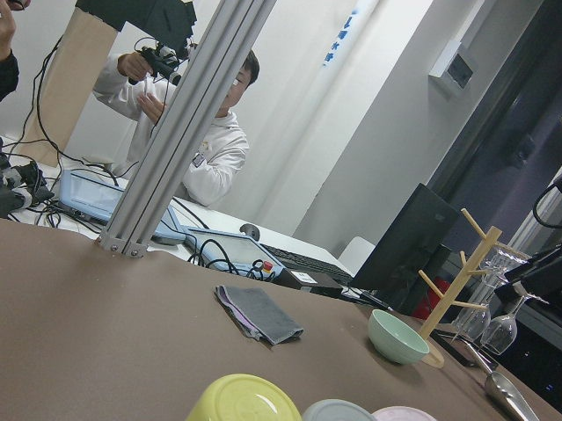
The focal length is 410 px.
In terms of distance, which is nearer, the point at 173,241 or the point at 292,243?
the point at 173,241

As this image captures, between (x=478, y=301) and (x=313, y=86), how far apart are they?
6.061 ft

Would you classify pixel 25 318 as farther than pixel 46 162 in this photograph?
No

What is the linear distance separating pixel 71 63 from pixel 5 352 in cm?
86.7

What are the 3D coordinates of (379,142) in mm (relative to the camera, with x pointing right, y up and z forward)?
(642, 442, 2670)

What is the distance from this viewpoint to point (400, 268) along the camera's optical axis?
1.194 metres

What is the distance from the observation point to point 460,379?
0.948m

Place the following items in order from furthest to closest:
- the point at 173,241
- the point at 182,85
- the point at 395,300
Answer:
the point at 395,300, the point at 173,241, the point at 182,85

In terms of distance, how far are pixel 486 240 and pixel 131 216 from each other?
767mm

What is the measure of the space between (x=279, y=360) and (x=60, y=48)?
0.922 metres

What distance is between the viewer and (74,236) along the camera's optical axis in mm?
597

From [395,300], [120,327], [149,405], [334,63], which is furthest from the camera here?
[334,63]

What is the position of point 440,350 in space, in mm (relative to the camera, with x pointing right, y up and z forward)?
(419, -369, 1075)

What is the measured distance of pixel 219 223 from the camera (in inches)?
55.60

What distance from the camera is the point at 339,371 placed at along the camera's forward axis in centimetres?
66.2

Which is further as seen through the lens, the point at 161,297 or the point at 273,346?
the point at 273,346

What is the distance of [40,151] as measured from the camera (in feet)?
3.453

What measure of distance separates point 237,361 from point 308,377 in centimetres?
12.4

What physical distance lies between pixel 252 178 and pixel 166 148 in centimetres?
214.8

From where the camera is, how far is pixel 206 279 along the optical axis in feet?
2.332

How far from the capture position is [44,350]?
0.383 metres

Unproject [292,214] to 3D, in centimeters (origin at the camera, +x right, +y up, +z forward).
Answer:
(7.5, -2.9, 269.3)

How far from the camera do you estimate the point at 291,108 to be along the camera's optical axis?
264.8cm
